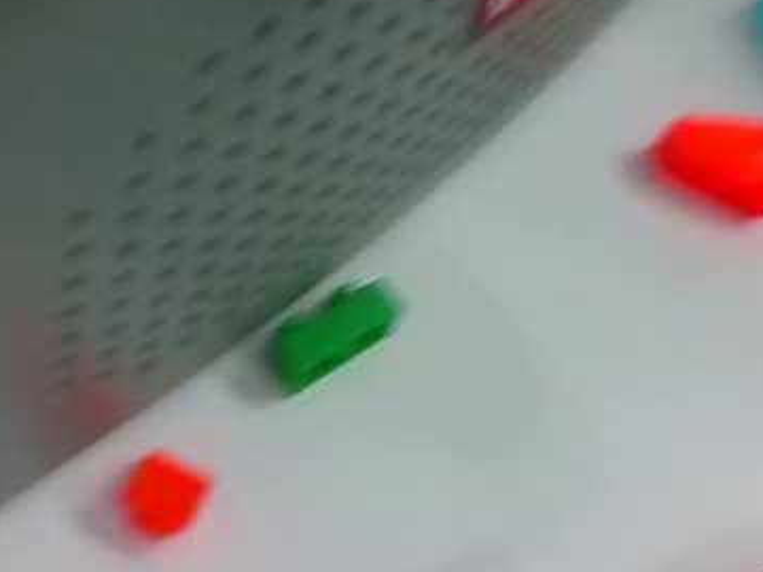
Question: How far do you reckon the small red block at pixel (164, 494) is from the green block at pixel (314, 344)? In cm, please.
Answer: About 5.0 cm

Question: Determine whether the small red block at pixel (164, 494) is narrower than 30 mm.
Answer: Yes

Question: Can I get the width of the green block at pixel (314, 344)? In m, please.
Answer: About 0.014 m

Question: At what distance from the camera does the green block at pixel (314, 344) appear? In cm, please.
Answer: About 29.4 cm

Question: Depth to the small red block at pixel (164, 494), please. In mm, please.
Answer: About 272 mm

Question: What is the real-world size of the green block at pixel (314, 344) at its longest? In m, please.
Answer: About 0.033 m

